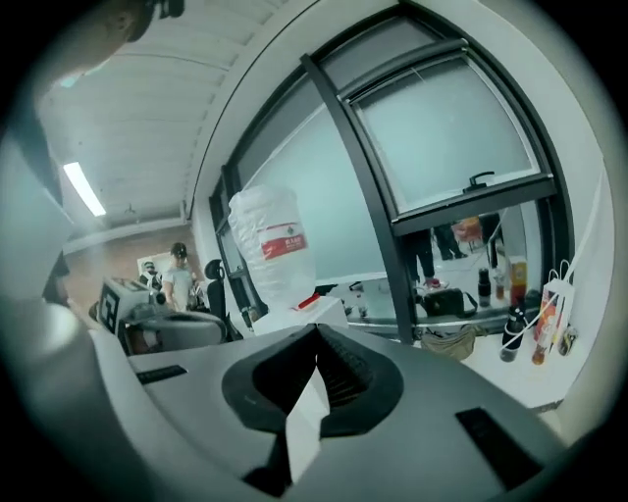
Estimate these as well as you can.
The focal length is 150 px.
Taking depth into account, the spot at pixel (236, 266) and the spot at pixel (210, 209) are 1.2 m apart.
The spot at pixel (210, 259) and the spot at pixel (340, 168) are 2.4 m apart.
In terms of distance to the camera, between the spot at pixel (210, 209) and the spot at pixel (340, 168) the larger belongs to the spot at pixel (210, 209).
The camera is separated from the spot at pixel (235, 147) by 1.5 m.
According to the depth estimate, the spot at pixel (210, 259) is 2.2 m from the camera.
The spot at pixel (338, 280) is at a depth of 1.0 m.
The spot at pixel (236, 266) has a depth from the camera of 2.1 m.
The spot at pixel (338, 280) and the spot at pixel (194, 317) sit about 0.9 m from each other.
